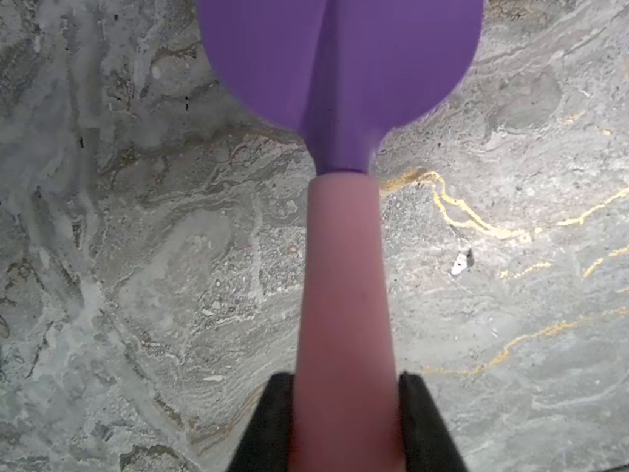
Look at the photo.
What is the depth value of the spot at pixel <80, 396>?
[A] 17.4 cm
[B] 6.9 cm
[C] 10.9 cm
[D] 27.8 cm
[D]
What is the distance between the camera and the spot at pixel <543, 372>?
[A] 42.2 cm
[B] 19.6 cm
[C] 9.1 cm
[B]
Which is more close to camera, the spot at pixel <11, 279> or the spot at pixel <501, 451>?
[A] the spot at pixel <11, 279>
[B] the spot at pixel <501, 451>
[B]
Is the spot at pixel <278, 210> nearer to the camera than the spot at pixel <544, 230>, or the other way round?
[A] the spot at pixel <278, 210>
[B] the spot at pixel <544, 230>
[B]
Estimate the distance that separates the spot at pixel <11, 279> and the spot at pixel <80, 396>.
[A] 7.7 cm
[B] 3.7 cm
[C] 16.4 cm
[A]
